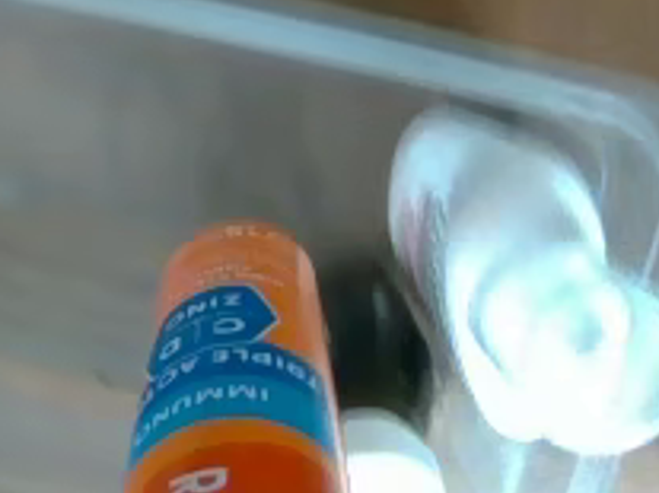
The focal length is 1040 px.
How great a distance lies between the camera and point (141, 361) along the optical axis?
320 mm

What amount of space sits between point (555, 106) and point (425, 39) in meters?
0.042

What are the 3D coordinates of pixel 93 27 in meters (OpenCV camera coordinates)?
(-0.069, -0.064, 0.296)

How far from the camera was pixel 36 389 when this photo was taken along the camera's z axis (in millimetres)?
320

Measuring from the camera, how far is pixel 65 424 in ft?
1.060

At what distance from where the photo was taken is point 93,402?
32.2 cm

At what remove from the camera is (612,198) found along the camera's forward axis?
317mm

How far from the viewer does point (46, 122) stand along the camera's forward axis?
301 millimetres

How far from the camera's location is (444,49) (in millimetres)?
304

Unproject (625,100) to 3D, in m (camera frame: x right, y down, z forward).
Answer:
(0.083, -0.041, 0.311)

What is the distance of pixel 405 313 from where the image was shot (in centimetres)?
31.1

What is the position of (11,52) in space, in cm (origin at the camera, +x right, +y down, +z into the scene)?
(-9.4, -5.7, 29.6)

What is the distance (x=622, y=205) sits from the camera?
317 mm

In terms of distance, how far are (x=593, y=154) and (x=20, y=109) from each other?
0.168 meters
